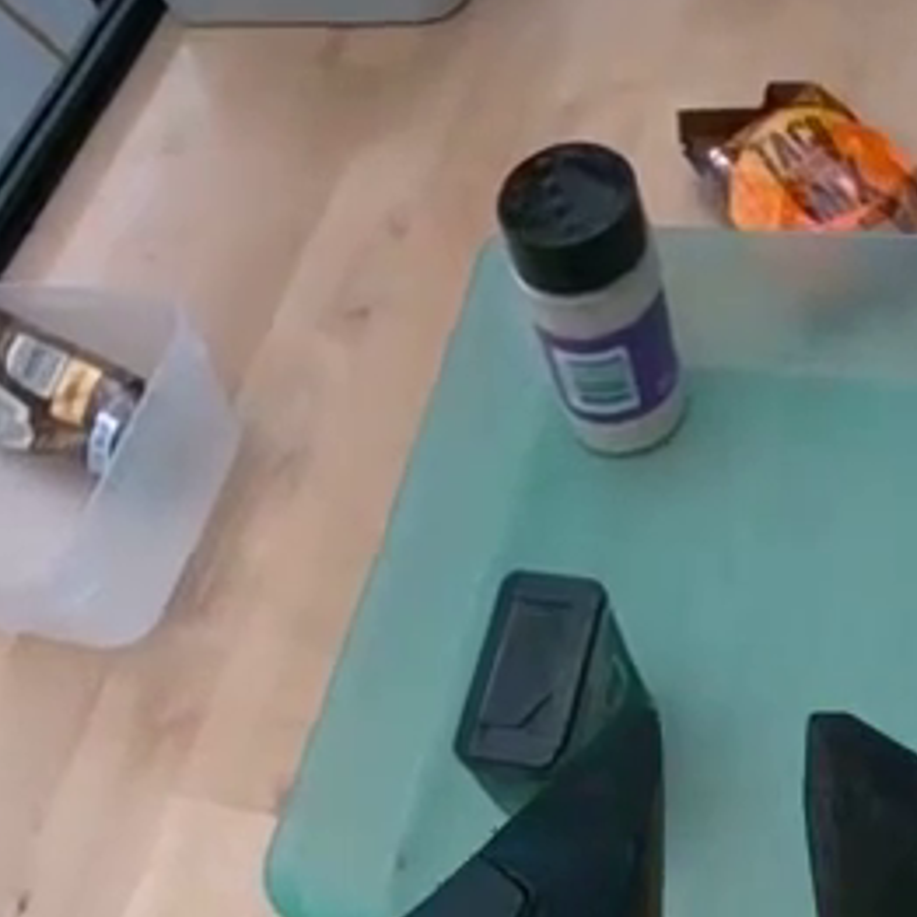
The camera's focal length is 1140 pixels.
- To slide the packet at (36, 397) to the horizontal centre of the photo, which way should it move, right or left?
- right
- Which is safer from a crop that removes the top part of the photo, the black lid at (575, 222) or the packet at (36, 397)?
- the packet
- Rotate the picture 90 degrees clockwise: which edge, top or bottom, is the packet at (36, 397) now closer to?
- top
